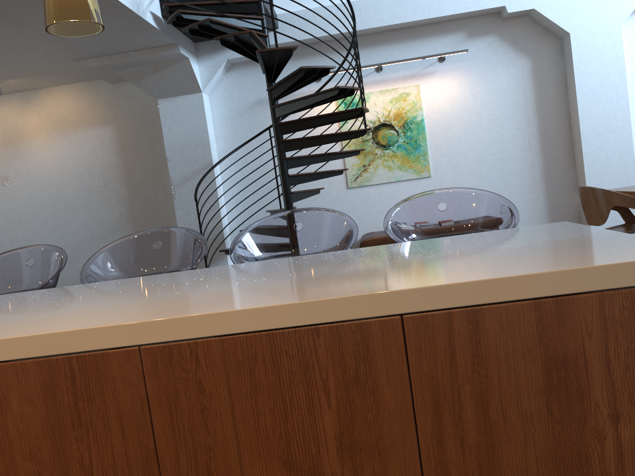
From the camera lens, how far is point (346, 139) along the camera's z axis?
256 inches

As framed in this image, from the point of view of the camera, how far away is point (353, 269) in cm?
158

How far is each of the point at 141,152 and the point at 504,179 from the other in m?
4.85

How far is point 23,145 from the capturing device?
8.19 meters

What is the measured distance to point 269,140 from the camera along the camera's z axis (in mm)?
7876

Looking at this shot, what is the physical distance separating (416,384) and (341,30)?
22.3 feet

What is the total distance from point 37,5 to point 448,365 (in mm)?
5218

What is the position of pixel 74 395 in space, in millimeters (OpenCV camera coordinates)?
(-528, 341, 1290)

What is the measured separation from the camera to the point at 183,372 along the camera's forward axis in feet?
4.14

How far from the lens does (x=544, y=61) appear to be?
294 inches

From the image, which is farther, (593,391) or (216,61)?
(216,61)

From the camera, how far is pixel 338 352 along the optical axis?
4.03ft

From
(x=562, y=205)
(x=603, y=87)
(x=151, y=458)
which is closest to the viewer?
(x=151, y=458)

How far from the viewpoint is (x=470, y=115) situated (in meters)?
7.61

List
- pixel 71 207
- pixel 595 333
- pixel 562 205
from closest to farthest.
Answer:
pixel 595 333, pixel 562 205, pixel 71 207

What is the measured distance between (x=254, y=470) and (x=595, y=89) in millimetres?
7240

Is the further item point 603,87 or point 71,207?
point 71,207

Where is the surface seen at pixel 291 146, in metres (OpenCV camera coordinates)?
(-0.28, -0.99, 6.37)

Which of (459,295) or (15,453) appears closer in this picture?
(459,295)

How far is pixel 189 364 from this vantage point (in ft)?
4.13

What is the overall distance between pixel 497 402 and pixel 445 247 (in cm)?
66

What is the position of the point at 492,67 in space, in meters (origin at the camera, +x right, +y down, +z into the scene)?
(2.24, -2.19, 7.53)

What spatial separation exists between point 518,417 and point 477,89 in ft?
22.8
